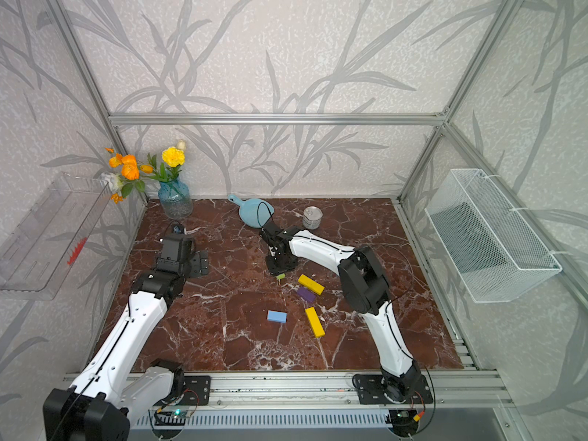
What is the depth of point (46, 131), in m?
0.719
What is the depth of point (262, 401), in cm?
73.9
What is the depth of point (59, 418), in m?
0.376
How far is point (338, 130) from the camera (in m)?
1.027
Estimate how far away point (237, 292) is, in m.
0.947
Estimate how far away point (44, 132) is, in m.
0.709
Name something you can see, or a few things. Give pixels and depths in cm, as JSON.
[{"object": "orange yellow flower bouquet", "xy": [133, 175], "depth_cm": 80.9}, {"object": "blue glass vase", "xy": [175, 198], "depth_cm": 107.3}]
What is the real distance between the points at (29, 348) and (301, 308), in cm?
74.6
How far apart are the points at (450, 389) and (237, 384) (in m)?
0.601
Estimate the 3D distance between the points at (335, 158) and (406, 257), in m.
0.478
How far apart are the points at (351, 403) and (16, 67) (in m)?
1.185
